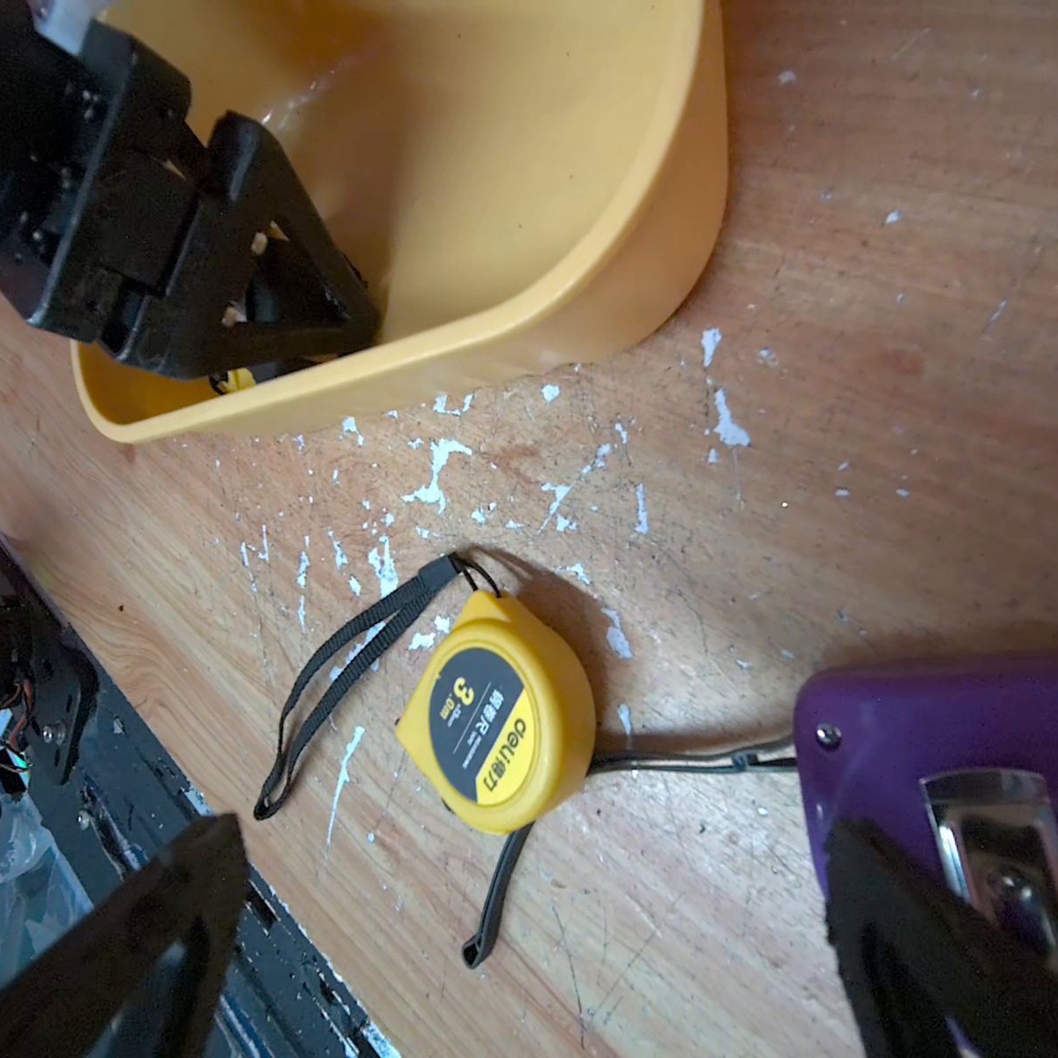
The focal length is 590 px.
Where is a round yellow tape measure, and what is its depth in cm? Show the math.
Location: (499, 718)
Edge pixels: (449, 806), (561, 639)
Apparent size = sqrt((561 - 449)^2 + (806 - 639)^2) = 201 px
Actual size: about 5.6 cm
Depth = focal length * actual size / apparent size = 590 * 5.6 / 201 = 16.4 cm
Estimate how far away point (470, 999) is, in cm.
19.9
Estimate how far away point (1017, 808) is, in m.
0.102
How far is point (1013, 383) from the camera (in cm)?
12.9
